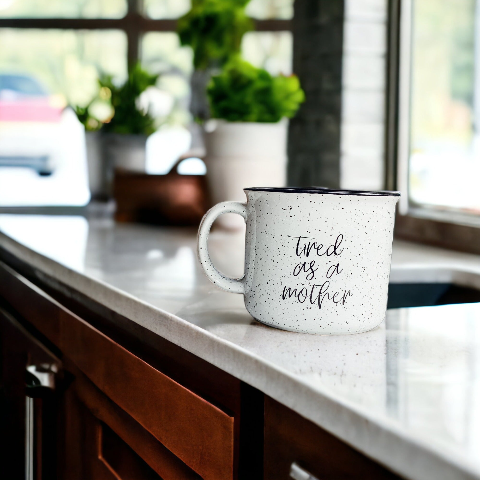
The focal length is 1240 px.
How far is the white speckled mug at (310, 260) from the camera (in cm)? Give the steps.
Edge pixels: (199, 260), (390, 260)
Actual span: about 11.3 cm
Apparent span = 390 - 199 = 191 px
Distance from the camera = focal length * actual span / apparent span = 1240 * 11.3 / 191 = 73.4 cm
